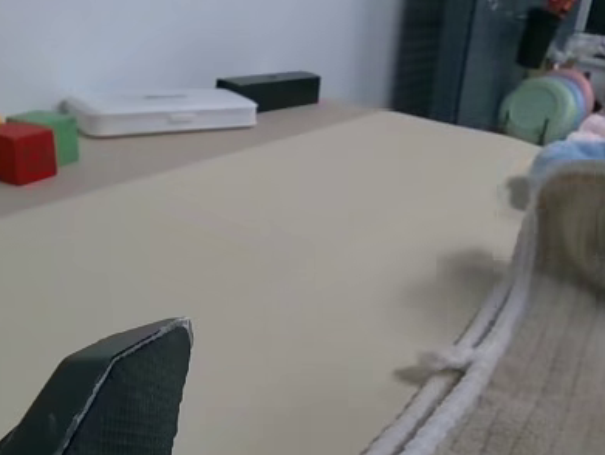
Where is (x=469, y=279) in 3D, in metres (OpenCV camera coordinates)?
(0.107, 0.033, 0.382)

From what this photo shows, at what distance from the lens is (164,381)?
91 mm

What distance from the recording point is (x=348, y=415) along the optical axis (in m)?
0.25

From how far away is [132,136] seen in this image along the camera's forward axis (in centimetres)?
65.3

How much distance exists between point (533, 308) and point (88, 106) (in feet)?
1.60

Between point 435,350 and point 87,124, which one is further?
point 87,124

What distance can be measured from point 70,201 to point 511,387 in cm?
34.7

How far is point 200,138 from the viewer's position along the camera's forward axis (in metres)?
0.67

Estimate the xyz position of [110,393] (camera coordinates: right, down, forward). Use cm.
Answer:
(-2.3, 2.0, 7.2)

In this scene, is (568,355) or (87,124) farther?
(87,124)

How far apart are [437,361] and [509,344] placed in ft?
0.15

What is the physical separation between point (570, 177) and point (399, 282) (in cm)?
12.9

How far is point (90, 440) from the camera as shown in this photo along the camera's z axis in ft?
0.22

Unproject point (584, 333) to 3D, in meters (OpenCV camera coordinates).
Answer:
(0.157, 0.059, 0.323)

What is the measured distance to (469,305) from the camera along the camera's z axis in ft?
1.14

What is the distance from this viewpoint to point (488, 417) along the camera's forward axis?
251 millimetres

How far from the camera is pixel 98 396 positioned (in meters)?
0.07

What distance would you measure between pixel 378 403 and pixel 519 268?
7.24 inches

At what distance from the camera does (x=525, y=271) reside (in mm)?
392

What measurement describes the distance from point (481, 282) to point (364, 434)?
172 mm
